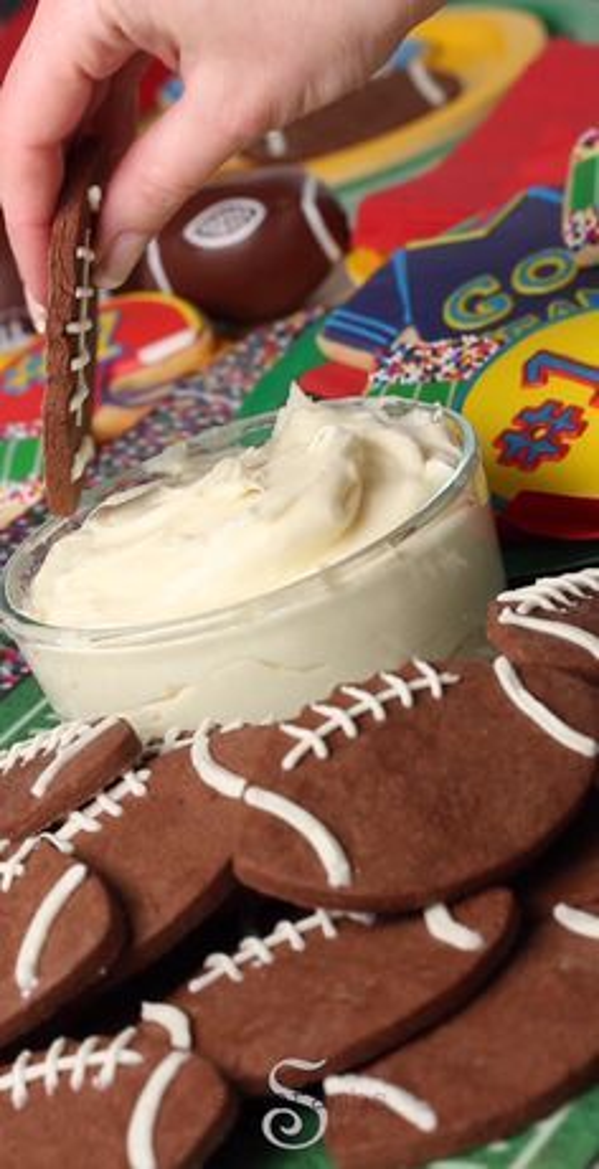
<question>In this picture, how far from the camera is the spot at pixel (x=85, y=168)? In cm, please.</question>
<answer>66.4 cm, roughly.</answer>
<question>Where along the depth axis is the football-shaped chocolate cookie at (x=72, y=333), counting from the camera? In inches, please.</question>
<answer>That's 25.5 in.</answer>
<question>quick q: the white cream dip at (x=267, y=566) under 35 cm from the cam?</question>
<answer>No</answer>
